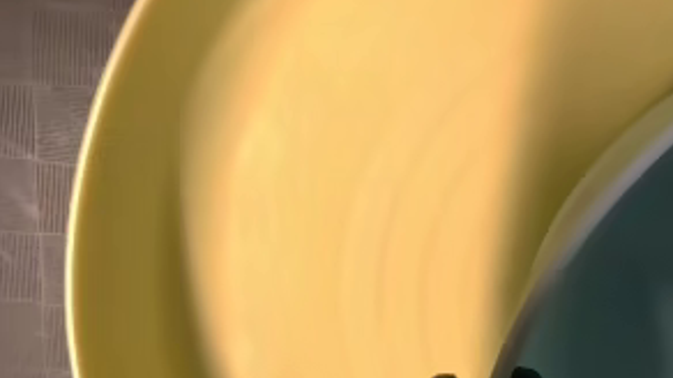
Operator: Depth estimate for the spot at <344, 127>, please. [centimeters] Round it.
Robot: That's 12 centimeters.
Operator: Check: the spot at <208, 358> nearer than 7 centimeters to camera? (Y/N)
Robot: N
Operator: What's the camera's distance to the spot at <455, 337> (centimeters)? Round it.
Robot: The spot at <455, 337> sits about 13 centimeters away.
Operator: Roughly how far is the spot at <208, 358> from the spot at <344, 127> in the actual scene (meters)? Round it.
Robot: They're about 0.05 meters apart.
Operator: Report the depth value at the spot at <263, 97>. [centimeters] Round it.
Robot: Estimated at 12 centimeters.
